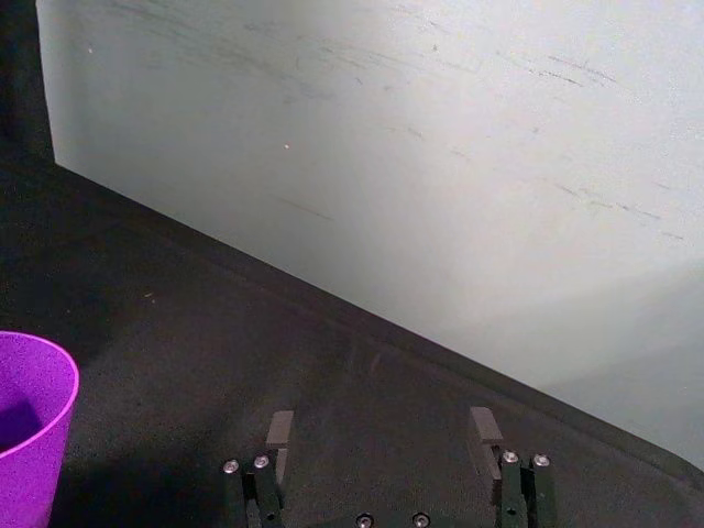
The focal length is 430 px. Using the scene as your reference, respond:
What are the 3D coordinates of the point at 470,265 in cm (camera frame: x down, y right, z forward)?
(0.1, 19.2, 69.8)

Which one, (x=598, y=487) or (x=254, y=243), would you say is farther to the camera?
(x=254, y=243)

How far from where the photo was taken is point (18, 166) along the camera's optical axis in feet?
1.526

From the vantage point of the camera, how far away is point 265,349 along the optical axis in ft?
1.138

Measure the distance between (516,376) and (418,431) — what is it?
495 mm

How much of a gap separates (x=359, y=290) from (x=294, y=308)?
38.8 centimetres

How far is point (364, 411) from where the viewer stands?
1.053 feet

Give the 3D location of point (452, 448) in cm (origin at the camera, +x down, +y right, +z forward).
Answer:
(13.4, 7.4, 31.4)

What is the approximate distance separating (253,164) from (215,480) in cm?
59.4

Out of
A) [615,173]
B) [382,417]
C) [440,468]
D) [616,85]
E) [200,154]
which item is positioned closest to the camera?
[440,468]

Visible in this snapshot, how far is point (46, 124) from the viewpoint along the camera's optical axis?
2.494 ft

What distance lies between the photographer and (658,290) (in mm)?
622

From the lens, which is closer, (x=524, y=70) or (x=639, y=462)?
(x=639, y=462)

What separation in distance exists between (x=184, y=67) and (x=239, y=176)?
20.1 centimetres

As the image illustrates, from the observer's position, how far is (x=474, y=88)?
0.603 meters

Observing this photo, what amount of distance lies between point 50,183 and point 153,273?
18.7cm

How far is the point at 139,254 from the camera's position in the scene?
1.295 ft

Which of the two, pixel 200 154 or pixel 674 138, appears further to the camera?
pixel 200 154

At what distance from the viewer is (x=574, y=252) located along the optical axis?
0.640m

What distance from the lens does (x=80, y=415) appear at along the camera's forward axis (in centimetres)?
26.1

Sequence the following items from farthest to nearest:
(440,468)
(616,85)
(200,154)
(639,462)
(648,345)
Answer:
(200,154), (648,345), (616,85), (639,462), (440,468)

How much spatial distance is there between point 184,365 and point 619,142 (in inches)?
23.32

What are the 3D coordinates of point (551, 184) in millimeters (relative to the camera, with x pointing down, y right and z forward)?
(-115, 286, 616)
